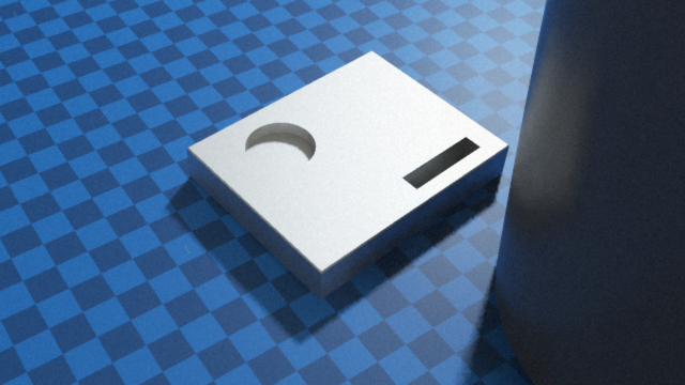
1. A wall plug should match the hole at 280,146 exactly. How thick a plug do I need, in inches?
1.0 in
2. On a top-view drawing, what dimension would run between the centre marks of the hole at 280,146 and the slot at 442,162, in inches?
2.3 in
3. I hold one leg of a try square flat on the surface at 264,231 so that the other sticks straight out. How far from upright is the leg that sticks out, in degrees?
90°
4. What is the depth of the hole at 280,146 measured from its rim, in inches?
0.2 in
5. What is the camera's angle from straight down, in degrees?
43°
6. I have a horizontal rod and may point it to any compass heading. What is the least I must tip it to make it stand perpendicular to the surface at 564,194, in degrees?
3°
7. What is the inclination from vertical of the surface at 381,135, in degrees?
90°
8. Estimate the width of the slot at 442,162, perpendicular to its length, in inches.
0.3 in
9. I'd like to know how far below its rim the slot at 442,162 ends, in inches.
0.4 in
